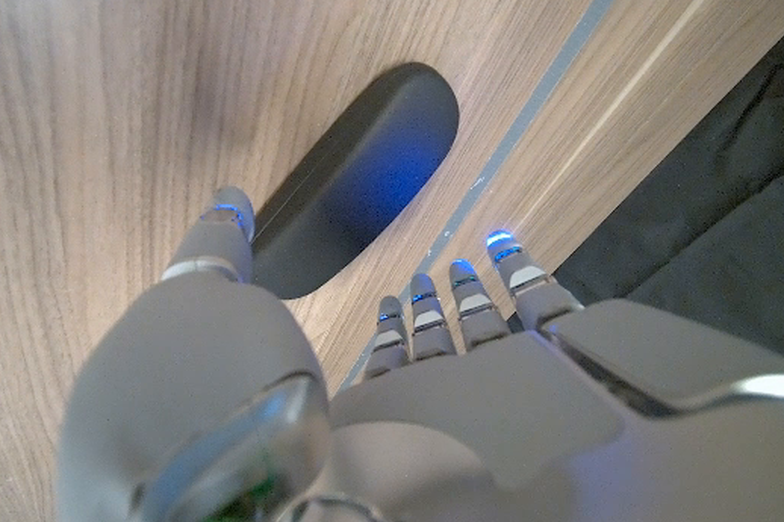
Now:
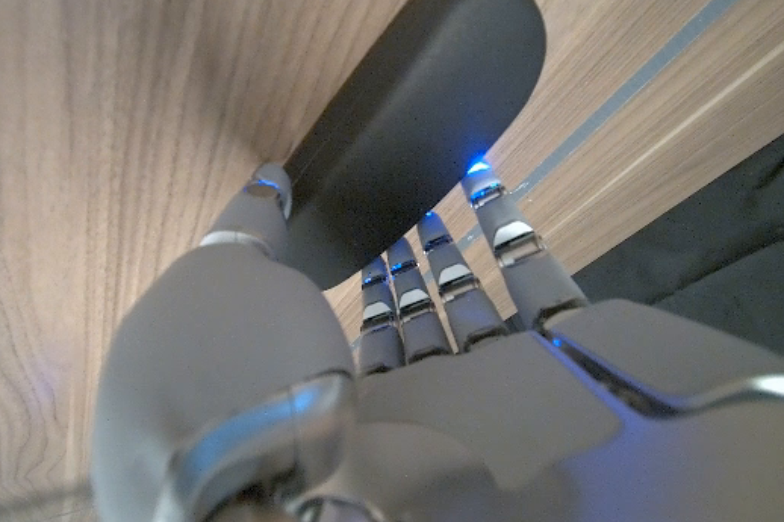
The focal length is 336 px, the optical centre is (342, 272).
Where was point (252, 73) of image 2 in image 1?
[234, 126]
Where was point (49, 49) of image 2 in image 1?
[99, 134]
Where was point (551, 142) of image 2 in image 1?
[493, 139]
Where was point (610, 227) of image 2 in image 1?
[586, 207]
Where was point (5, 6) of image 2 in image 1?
[73, 112]
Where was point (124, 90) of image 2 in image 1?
[148, 152]
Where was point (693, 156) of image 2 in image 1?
[640, 130]
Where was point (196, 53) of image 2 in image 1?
[194, 120]
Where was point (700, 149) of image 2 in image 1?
[642, 123]
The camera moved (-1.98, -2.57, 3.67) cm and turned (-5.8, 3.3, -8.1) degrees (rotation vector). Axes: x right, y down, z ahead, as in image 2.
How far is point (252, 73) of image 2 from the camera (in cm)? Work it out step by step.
Same point in image 1: (234, 126)
Lens distortion: small, but non-square pixels can throw off triangulation
Depth by eye ≈ 12.1 cm
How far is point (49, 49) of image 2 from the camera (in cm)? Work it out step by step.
Same point in image 1: (99, 134)
Lens distortion: small, but non-square pixels can throw off triangulation
Depth by eye ≈ 9.8 cm
